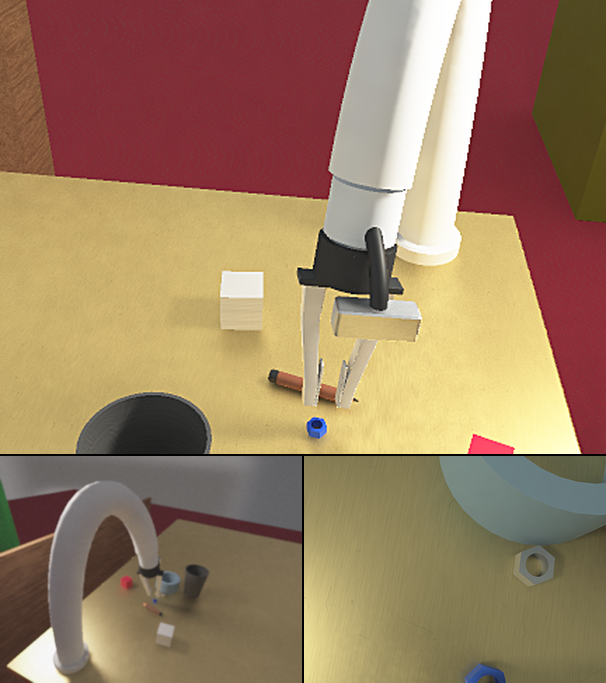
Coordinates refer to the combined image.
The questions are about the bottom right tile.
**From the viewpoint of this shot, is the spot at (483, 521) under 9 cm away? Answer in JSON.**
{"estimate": false}

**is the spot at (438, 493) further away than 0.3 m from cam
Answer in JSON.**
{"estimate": false}

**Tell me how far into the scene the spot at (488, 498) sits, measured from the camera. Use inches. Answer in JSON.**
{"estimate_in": 4.8}

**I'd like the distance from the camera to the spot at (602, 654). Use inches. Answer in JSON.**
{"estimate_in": 5.9}

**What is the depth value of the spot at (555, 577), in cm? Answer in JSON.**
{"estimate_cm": 15.2}

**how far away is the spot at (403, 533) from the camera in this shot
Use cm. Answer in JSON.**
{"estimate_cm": 14.6}

